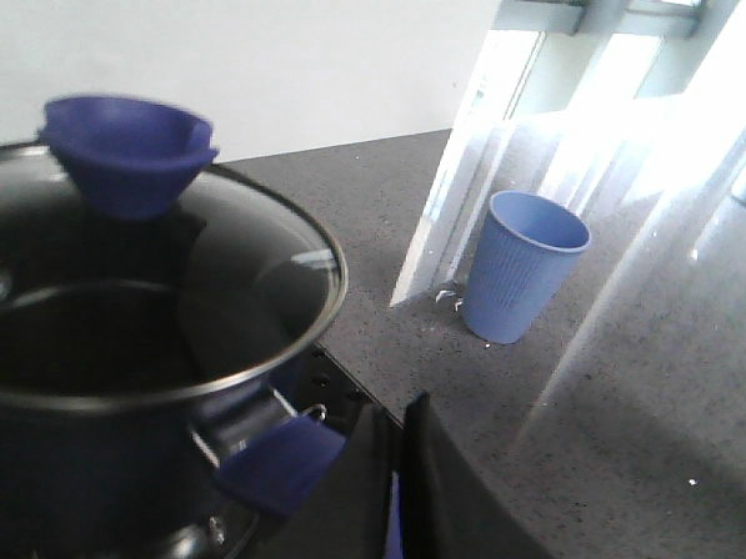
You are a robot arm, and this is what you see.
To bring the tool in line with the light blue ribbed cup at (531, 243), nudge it right.
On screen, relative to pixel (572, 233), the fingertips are lower.
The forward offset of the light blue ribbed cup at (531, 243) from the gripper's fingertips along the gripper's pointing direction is 314 mm.
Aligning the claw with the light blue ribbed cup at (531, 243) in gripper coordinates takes 96 mm right and 59 mm down.
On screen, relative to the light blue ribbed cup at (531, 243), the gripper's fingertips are lower.
